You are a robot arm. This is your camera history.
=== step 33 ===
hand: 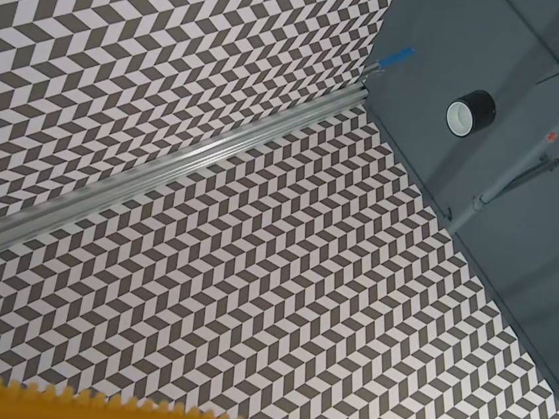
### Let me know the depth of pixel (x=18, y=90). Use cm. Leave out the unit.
52.8

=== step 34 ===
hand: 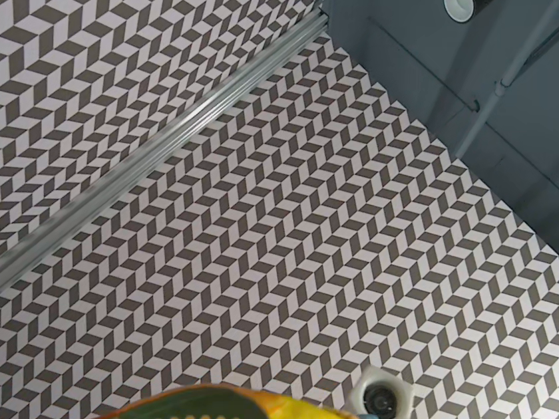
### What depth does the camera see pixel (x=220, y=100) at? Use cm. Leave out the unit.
81.8

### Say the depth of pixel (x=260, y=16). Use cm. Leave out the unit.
77.9

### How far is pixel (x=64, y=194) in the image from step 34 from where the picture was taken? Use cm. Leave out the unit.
72.2

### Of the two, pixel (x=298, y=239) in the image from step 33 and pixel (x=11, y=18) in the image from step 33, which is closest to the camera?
pixel (x=11, y=18) in the image from step 33

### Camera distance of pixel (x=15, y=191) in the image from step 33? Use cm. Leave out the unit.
64.9

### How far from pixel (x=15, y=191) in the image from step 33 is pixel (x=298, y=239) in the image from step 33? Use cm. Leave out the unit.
43.8

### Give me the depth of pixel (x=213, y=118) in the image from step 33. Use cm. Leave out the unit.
76.5

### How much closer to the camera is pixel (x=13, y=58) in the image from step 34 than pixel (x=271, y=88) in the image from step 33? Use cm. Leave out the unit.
26.8

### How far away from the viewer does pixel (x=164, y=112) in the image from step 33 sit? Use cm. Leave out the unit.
68.9

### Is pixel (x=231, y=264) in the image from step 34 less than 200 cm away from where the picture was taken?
Yes

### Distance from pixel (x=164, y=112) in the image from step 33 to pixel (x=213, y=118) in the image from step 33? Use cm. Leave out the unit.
9.9

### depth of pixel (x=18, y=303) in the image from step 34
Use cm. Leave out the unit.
71.2

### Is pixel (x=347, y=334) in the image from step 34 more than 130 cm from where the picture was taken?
No

